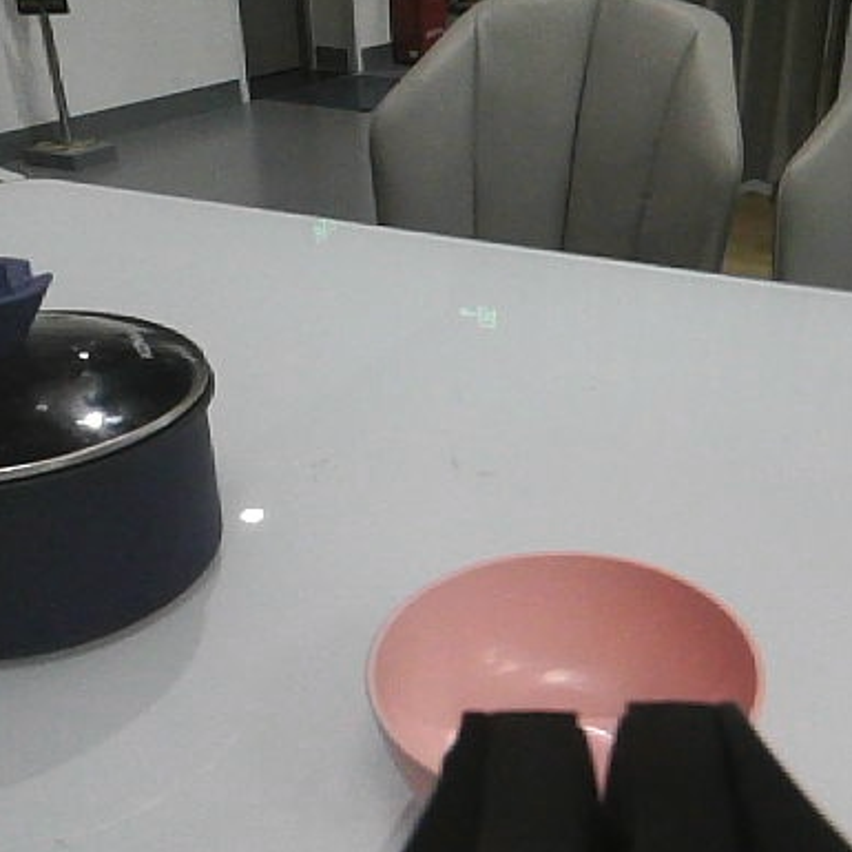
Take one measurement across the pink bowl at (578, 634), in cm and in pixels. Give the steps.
Real size ≈ 13.3 cm
Opposite edges: (367, 677), (756, 657)
Size in the image = √((756 - 367)² + (677 - 657)²) = 390 px
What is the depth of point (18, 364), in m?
0.463
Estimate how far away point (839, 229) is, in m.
1.215
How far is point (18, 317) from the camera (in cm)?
44.6
